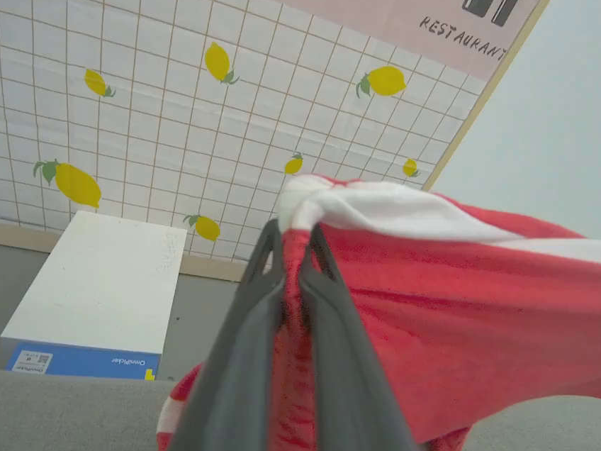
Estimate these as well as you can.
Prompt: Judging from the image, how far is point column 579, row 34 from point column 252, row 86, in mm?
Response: That's roughly 721mm.

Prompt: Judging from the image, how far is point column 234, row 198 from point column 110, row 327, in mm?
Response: That's roughly 315mm.

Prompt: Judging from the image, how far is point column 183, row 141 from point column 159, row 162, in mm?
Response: That's roughly 62mm.

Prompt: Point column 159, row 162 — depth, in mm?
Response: Estimated at 614mm.

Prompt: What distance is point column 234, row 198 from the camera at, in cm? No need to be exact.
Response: Depth: 69cm.

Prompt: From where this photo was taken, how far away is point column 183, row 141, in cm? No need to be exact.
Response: About 60cm.

